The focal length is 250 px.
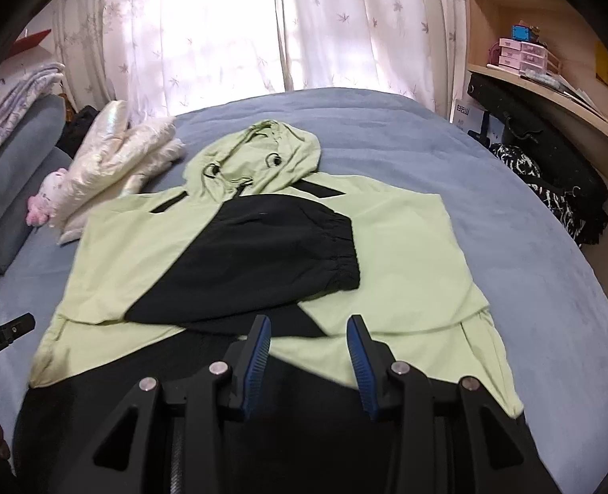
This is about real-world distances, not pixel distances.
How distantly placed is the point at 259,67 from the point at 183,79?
1.283ft

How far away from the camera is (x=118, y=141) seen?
350mm

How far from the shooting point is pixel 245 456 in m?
0.12

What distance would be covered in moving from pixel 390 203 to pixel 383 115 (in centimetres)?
46.8

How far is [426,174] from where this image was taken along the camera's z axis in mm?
376

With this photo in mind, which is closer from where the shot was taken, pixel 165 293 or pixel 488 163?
pixel 165 293

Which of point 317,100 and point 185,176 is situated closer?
point 185,176

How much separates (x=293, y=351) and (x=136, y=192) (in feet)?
1.29

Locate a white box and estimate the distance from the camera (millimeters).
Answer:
(467, 113), 829 millimeters

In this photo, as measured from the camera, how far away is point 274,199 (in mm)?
316

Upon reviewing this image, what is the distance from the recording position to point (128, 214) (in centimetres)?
33.6

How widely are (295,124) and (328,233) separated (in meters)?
0.43

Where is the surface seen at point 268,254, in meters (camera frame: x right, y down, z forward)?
(-0.037, 0.007, 0.257)

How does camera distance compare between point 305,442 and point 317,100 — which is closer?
point 305,442

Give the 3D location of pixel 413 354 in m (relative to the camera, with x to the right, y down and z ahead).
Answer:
(0.086, 0.084, 0.166)

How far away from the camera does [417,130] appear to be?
1.759 feet

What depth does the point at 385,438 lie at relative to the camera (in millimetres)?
122

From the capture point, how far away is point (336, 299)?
0.22 metres
